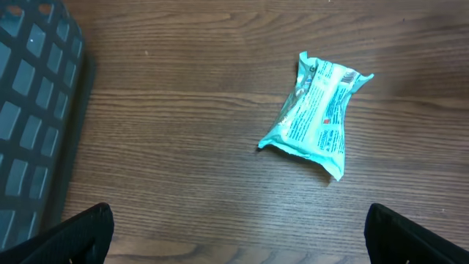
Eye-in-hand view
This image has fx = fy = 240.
- What's the sideways correction so the jaws line up with the packet?
- 7.9 centimetres right
- Along the approach direction, how far must the gripper still advance to reach the packet?
- 14.0 centimetres
